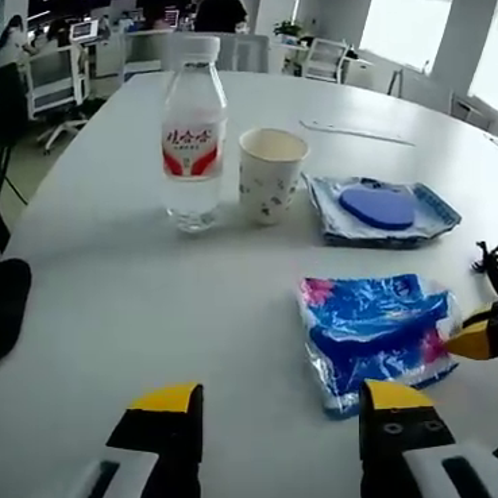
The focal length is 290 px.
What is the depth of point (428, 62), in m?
2.46
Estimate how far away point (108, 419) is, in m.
0.14
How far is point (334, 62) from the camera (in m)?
2.73
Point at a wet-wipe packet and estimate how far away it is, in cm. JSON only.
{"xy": [379, 208], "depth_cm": 33.3}
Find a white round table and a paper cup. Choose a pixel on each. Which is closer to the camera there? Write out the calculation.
White round table: at (111, 290), depth ≈ 20.3 cm
Paper cup: at (273, 172), depth ≈ 23.5 cm
Depths: 20.3 < 23.5
Answer: white round table
